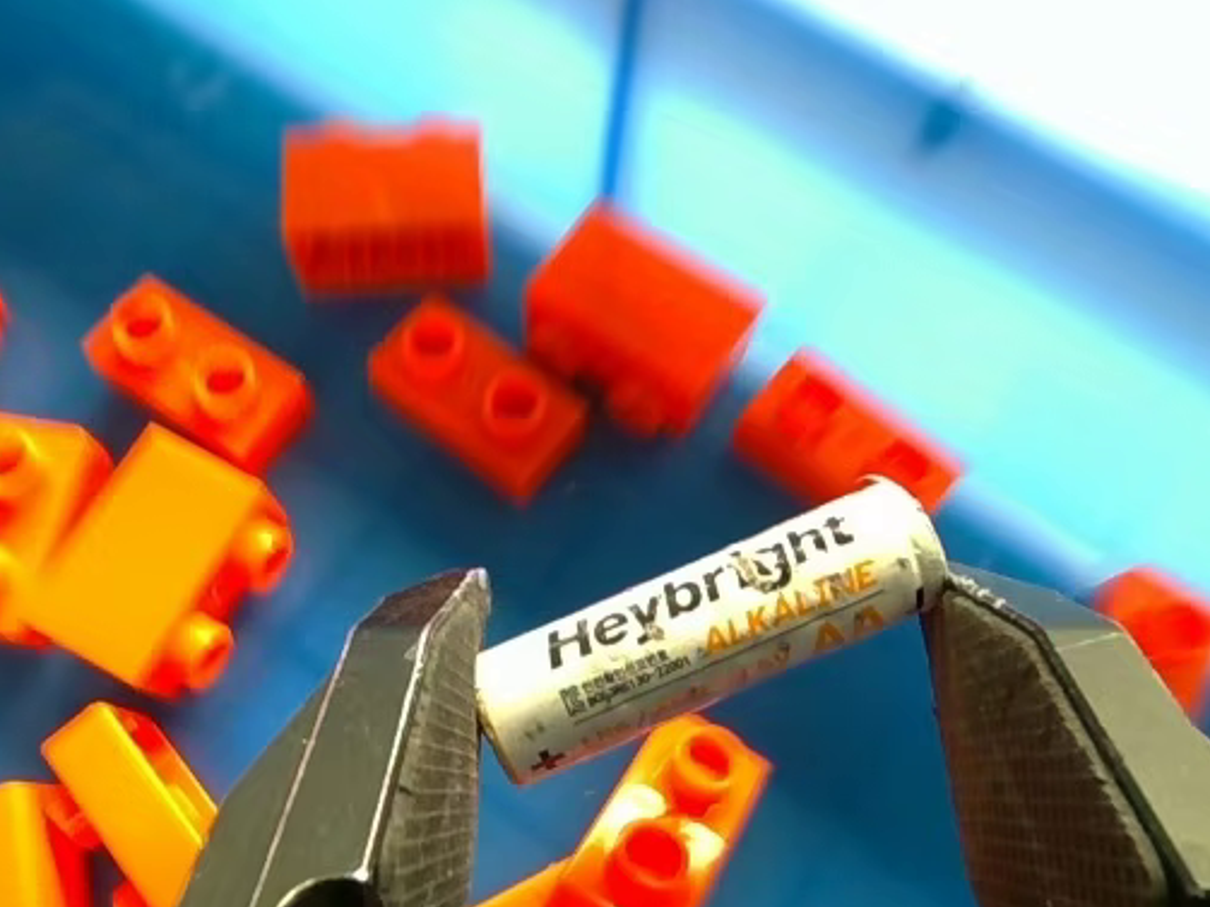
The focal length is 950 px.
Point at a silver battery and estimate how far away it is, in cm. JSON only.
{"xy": [710, 631], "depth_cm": 9.3}
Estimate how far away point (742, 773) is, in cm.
12.4
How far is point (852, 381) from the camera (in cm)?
15.5
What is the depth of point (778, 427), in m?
0.14
